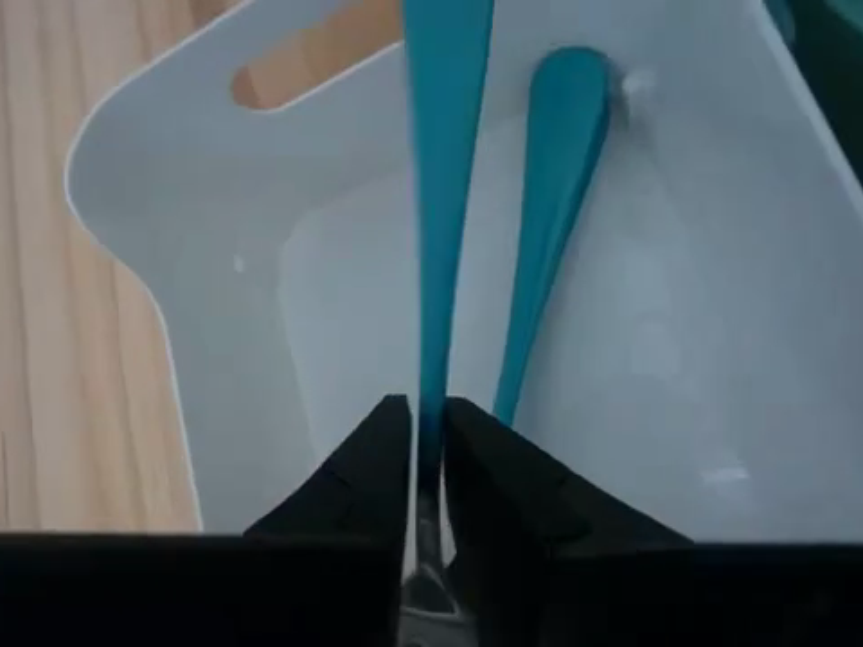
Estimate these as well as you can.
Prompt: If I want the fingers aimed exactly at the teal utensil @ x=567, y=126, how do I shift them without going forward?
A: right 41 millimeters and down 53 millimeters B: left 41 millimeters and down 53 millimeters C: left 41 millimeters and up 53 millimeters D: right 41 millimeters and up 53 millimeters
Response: D

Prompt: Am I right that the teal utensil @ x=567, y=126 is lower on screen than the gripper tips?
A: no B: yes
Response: A

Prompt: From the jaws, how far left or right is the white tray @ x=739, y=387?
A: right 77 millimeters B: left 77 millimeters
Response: A

